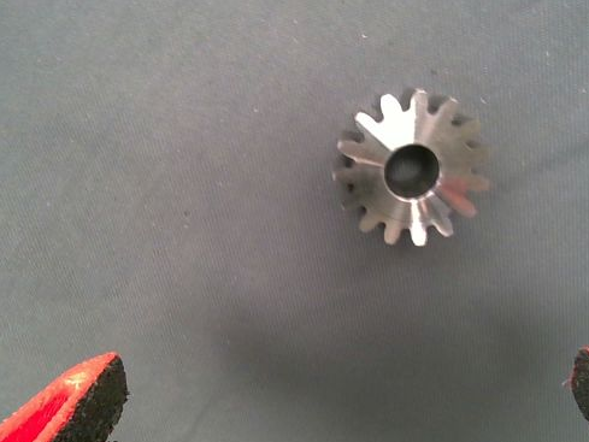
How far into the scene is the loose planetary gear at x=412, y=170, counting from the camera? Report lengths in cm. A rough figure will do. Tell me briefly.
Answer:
The estimated depth of the loose planetary gear at x=412, y=170 from the camera is 13 centimeters.
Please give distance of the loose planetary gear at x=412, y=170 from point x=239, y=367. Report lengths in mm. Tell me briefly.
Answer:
Going straight from the loose planetary gear at x=412, y=170 to point x=239, y=367 covers 97 millimeters.
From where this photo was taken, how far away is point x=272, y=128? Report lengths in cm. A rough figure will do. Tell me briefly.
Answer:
Point x=272, y=128 sits 15 centimeters from the camera.
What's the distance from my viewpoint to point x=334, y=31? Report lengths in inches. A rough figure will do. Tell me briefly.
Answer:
Point x=334, y=31 is at a depth of 5 inches.
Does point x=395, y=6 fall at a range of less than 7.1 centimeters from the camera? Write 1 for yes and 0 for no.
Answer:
0
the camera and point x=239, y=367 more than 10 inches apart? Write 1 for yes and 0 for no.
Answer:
0
